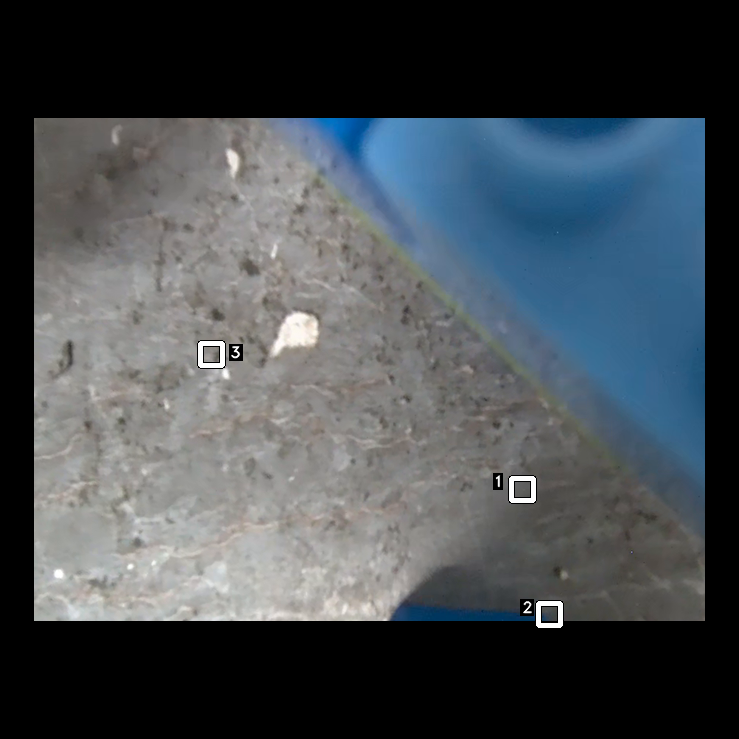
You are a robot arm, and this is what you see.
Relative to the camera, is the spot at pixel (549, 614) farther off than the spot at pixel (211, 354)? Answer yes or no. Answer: No.
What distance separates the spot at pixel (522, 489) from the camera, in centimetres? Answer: Roughly 9.6 centimetres.
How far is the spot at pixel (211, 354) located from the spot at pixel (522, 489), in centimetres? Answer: Roughly 7.4 centimetres.
